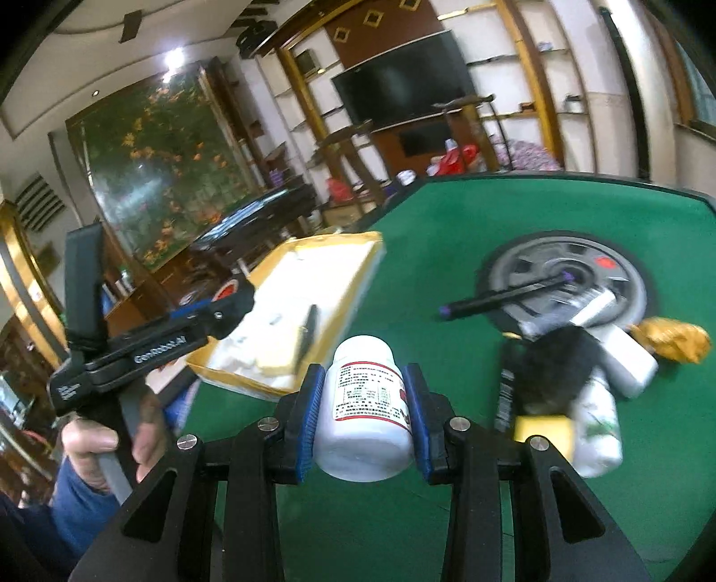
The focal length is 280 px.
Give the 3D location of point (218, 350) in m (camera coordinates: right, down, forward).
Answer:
(-0.196, 0.067, 0.343)

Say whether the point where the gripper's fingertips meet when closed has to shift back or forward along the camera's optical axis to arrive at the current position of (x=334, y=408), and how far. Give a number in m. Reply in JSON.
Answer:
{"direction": "back", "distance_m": 0.040}

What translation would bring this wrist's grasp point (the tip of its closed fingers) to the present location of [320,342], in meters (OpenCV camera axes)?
(-0.040, 0.002, 0.134)

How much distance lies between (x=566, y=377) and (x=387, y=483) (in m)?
0.14

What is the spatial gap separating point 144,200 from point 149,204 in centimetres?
6.6

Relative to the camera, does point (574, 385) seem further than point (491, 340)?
No

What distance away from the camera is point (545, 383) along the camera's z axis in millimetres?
136

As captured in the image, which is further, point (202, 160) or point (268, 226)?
point (202, 160)

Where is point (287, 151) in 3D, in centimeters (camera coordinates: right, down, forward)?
(-86.9, -180.5, 285.9)

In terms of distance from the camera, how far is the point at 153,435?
13.6 cm

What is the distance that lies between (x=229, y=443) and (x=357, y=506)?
0.14 meters

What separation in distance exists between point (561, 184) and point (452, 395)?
1.749 feet

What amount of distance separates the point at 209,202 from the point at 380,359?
10.122ft

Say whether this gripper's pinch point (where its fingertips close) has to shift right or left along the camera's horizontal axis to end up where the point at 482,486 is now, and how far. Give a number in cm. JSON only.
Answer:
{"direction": "right", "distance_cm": 2.8}

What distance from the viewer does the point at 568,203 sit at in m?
0.36

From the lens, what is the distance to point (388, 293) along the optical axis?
13.79 inches

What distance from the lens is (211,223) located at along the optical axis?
2.56 meters

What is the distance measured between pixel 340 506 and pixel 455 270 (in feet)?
0.95

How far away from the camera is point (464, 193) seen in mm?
549

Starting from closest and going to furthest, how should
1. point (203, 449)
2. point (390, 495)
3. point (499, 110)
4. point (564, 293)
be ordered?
point (203, 449) → point (390, 495) → point (564, 293) → point (499, 110)

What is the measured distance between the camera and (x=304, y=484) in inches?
7.09

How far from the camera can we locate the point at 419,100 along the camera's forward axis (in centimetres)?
168.7

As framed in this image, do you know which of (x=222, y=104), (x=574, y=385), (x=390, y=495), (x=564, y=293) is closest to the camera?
(x=574, y=385)

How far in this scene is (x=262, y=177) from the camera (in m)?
2.95

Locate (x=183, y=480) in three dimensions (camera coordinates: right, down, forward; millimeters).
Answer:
(-46, 47, 50)

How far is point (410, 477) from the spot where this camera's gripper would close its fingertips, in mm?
97

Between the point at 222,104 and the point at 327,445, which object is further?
the point at 222,104
